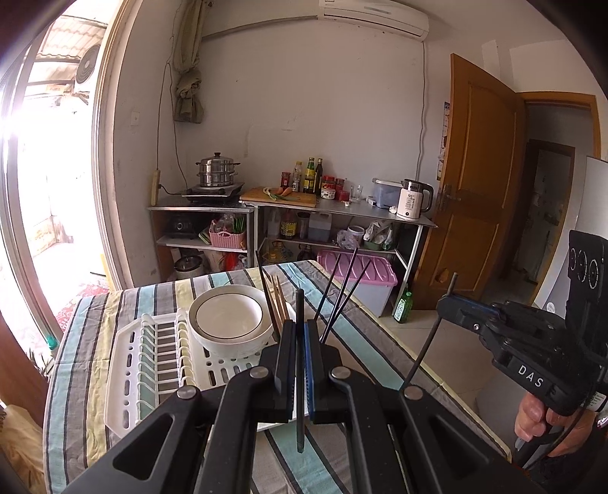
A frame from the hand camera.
Camera-to-white rack at [125, 365] range?
A: 9.6 cm B: 20.9 cm C: 31.0 cm D: 14.2 cm
C

quick q: the bowl at [227, 319] farther from cam than the surface at [249, 346]?
A: Yes B: No
A

Estimate how far from the lens the surface at [307, 300] is.
A: 36.9 cm B: 56.8 cm
B

Estimate depth: the surface at [171, 260].
A: 259.5 cm B: 162.2 cm C: 415.0 cm
B

Let me know the depth of the surface at [144, 316].
A: 26.0 cm B: 16.9 cm C: 39.9 cm
C

Tell me which of the surface at [348, 145] and the surface at [357, 312] sits nearer to the lens.
A: the surface at [348, 145] B: the surface at [357, 312]
B

I want to know how far the surface at [149, 358] is from the camera.
A: 32.9 cm B: 16.9 cm
A

